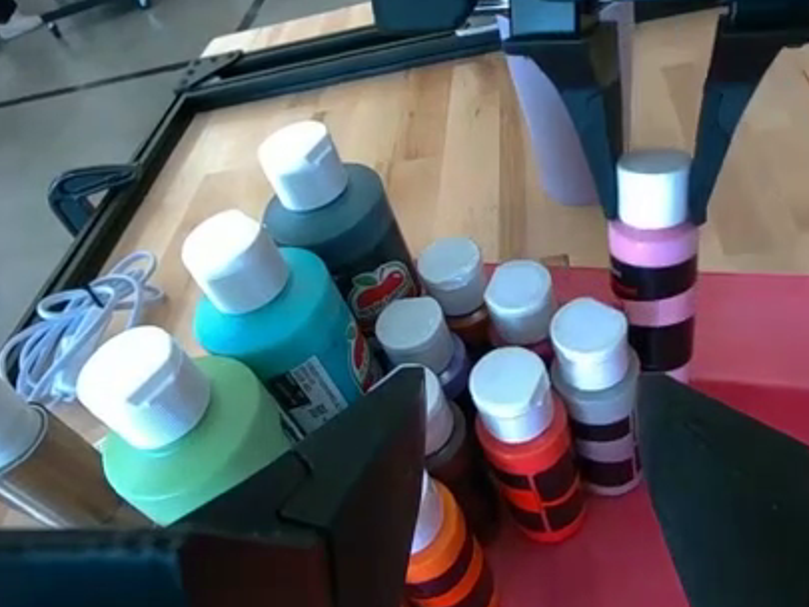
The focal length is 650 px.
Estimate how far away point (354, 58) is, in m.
0.62
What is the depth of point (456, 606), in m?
0.24
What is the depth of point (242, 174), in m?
0.55
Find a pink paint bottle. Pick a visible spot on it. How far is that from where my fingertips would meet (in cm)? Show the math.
Where the fingertips would meet: at (533, 396), depth ≈ 11.0 cm
Pink paint bottle: at (652, 234), depth ≈ 23.4 cm
Ahead = object depth - fingertip depth = 23.4 - 11.0 = 12.4 cm
Right of the fingertips ≈ 5.5 cm
Down from the fingertips ≈ -3.7 cm
Distance = √(ahead² + right² + down²) = √(12.4² + 5.5² + (-3.7)²) = 14.1 cm
